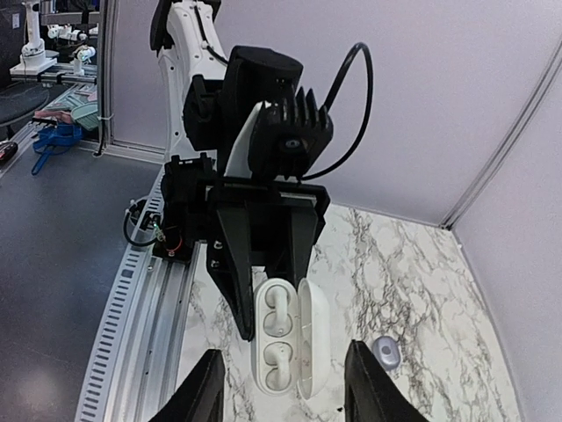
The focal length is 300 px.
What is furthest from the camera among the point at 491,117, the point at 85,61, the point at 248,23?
the point at 85,61

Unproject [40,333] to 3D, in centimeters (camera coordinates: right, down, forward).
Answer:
(-34.3, 18.4, 32.8)

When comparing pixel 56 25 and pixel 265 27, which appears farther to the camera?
pixel 56 25

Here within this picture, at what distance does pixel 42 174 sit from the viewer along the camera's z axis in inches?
21.00

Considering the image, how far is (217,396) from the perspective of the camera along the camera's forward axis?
3.22 inches

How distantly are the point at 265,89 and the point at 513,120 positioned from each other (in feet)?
2.691

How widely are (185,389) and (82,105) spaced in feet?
2.766

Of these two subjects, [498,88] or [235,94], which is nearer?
[235,94]

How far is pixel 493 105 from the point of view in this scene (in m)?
0.620

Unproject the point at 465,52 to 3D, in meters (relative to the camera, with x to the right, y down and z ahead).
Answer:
(0.442, -0.359, 0.536)

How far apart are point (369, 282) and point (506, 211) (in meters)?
0.467

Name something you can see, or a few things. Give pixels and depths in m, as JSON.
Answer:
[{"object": "tiny grey earbud", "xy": [385, 349], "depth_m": 0.448}, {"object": "table", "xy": [422, 280], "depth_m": 0.627}]

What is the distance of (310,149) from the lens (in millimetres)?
153

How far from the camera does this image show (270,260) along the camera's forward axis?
223mm

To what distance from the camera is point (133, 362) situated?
1.159ft

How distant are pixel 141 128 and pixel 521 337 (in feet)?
3.432

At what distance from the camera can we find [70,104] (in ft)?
2.190

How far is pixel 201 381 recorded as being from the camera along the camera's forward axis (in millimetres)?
70
